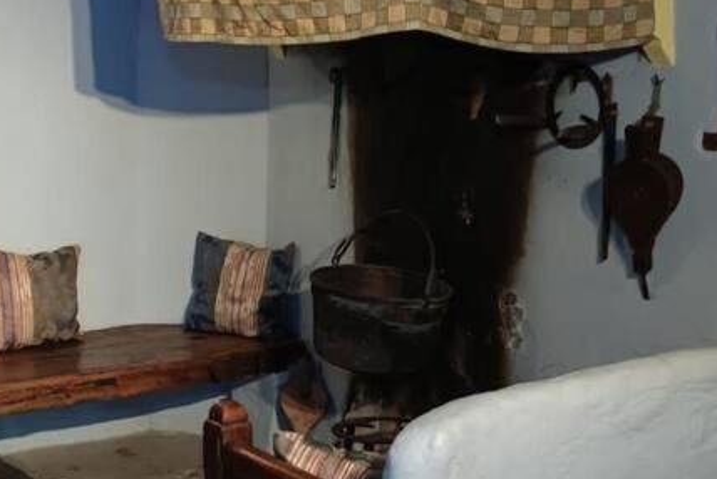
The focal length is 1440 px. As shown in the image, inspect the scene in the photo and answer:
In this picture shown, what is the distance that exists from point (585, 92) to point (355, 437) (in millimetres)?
1386

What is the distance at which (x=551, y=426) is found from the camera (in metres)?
2.60

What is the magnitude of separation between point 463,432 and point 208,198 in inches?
130

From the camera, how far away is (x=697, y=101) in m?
3.84

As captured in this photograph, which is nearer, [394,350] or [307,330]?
[394,350]

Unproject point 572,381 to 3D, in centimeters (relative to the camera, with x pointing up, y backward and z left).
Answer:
(-26, -266, -39)

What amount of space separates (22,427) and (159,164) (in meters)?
1.14

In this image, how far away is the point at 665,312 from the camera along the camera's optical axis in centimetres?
399

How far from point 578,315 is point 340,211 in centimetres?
125

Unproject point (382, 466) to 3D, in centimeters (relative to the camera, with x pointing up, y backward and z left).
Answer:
(-43, -271, -5)

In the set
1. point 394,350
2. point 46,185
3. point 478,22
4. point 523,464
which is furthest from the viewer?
point 46,185

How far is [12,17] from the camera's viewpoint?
514 centimetres

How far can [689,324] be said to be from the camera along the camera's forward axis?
3930 mm

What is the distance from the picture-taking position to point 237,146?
5627 mm

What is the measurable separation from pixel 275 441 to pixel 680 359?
851 millimetres

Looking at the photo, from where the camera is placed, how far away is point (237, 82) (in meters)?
5.60

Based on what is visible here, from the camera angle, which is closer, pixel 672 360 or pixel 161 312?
pixel 672 360

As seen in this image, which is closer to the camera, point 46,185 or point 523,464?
point 523,464

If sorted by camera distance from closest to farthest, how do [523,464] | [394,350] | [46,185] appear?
[523,464] < [394,350] < [46,185]

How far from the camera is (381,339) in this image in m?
4.34

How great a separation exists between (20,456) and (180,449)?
24.3 inches

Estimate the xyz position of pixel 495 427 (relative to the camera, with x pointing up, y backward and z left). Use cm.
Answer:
(-33, -251, -23)

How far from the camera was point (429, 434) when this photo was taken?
2426 mm
